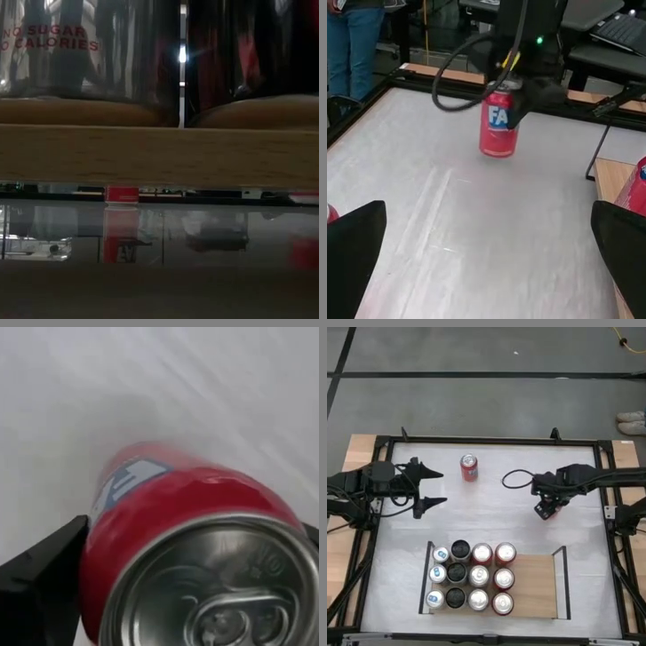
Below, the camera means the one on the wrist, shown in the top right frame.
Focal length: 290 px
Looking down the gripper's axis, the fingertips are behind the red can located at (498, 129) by 13.9 inches.
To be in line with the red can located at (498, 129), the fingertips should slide 2.0 inches right.
